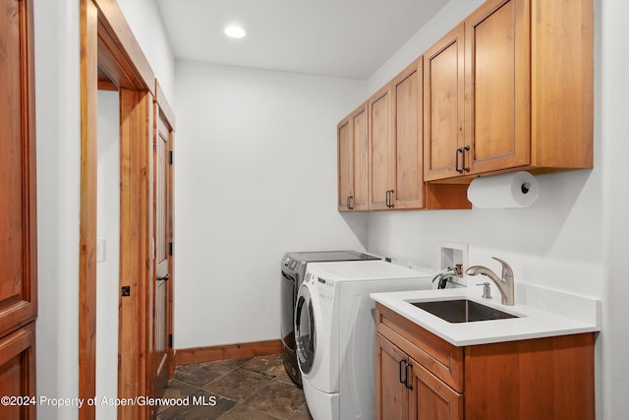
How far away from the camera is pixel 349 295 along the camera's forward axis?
2.11 m

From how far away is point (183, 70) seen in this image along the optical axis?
3.18 metres

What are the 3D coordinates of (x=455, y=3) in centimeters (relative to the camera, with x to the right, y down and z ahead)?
(89, -131, 227)

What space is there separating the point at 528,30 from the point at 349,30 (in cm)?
159

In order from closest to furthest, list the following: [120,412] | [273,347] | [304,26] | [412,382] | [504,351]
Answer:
[504,351]
[412,382]
[120,412]
[304,26]
[273,347]

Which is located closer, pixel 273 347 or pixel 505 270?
pixel 505 270

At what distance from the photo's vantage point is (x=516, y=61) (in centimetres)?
139

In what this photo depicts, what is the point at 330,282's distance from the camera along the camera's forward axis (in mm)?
2131

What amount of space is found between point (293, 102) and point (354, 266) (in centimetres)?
172

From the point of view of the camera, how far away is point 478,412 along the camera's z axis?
1.29 meters

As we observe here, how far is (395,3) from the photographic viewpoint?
2.35m

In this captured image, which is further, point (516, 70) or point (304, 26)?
point (304, 26)

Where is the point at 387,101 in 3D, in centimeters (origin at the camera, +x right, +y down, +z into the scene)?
(51, -75, 249)

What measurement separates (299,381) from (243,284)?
103 cm

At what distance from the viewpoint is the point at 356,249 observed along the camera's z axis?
143 inches

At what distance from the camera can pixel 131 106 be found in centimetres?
194

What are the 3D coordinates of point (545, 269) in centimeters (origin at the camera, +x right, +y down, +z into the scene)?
(105, 27, 162)

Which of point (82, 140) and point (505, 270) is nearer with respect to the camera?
point (82, 140)

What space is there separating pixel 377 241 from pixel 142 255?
2.14m

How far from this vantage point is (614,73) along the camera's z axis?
1344 millimetres

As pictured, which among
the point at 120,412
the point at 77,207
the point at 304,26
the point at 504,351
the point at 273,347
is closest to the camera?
the point at 77,207

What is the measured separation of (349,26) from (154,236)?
6.54ft

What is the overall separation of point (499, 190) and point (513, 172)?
0.30 ft
